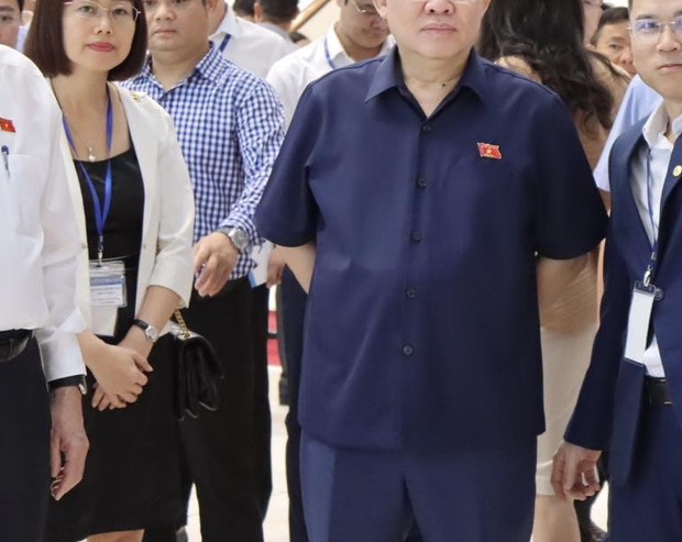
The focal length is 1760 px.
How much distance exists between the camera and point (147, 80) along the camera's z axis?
473cm

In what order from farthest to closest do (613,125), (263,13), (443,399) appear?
(263,13)
(613,125)
(443,399)

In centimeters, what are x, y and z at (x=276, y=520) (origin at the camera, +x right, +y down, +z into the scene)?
(-22, 87, 622)

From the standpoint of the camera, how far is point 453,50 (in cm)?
337

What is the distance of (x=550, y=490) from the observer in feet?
14.2

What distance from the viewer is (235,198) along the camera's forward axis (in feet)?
15.3

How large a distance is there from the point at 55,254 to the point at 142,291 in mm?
576

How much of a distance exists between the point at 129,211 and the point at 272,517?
2628 mm

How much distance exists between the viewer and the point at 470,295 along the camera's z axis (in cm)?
335

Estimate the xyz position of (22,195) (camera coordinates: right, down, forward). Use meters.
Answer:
(-0.57, -0.14, 3.22)

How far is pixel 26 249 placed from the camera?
3176 mm

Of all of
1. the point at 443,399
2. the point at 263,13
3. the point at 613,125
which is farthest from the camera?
the point at 263,13

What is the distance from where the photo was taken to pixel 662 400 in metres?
3.31

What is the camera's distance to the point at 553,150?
341 centimetres

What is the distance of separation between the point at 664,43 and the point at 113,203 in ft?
4.13

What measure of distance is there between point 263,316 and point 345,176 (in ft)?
4.83

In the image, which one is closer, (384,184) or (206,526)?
(384,184)

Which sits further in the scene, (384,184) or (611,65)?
(611,65)

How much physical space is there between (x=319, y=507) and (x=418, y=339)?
410 millimetres

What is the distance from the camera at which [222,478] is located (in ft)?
15.0

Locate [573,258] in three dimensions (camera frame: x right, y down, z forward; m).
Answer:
(0.46, -0.02, 3.48)

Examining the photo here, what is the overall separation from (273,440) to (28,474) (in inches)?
166
